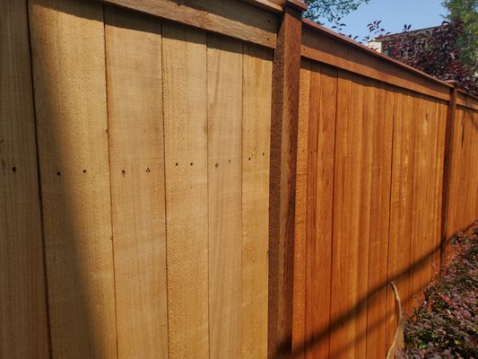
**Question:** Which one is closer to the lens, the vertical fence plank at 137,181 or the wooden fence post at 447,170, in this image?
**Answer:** The vertical fence plank.

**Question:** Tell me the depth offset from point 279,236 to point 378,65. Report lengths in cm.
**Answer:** 73 cm.

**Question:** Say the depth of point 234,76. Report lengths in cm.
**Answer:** 165 cm.

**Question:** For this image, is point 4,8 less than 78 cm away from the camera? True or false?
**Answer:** False.

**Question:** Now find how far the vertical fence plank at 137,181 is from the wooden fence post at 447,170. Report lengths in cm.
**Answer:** 315 cm.

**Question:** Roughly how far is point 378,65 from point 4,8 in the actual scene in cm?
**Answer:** 186 cm.

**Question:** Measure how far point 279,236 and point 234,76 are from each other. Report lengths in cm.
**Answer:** 59 cm.

